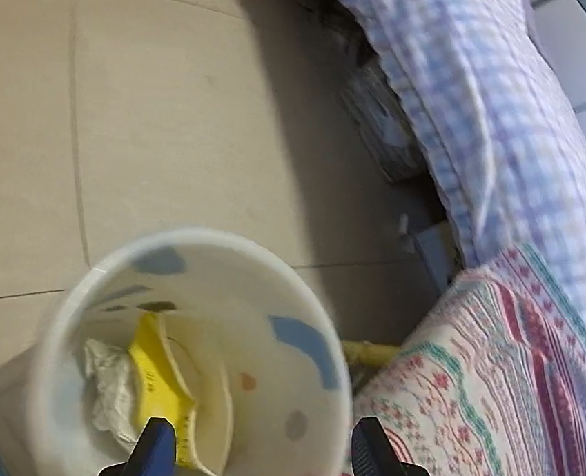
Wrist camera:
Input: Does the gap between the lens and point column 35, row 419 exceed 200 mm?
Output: No.
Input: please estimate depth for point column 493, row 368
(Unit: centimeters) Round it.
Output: Roughly 38 cm.
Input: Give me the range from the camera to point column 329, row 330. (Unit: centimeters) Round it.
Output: Roughly 27 cm.
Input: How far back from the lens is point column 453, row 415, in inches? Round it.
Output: Roughly 13 in.
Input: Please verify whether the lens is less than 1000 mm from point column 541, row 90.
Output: Yes.
